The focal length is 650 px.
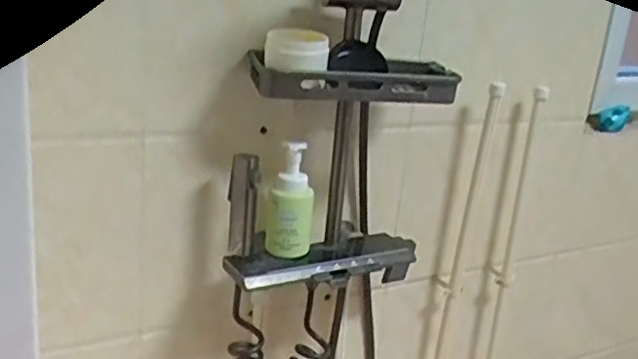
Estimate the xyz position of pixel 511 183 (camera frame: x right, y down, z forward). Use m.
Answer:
(0.358, 0.008, 1.214)

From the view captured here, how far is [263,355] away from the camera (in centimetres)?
100.5

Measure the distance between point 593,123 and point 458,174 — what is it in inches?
14.75

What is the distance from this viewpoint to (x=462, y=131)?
1139 millimetres

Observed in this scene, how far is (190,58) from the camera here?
85.3 cm

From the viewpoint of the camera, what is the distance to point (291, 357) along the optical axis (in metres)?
1.029

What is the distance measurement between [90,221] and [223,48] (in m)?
0.289

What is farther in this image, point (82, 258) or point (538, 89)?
point (538, 89)

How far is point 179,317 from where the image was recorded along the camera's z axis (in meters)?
0.984

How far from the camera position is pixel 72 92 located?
2.593 ft

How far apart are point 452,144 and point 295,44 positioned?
416 mm

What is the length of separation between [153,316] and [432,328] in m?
0.573

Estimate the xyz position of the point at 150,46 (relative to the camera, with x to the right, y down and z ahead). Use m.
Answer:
(-0.211, -0.167, 0.820)

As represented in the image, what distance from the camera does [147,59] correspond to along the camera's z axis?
2.707 feet

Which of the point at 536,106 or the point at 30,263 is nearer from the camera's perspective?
the point at 30,263

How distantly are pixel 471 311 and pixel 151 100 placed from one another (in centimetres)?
79.0

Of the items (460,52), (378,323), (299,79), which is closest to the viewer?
(299,79)

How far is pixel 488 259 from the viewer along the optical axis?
1262mm

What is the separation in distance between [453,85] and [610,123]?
0.641 metres

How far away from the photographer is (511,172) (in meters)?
1.199

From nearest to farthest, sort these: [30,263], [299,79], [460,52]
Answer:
1. [30,263]
2. [299,79]
3. [460,52]

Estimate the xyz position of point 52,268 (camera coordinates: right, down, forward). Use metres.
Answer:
(-0.350, 0.117, 0.857)

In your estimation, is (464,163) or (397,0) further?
(464,163)
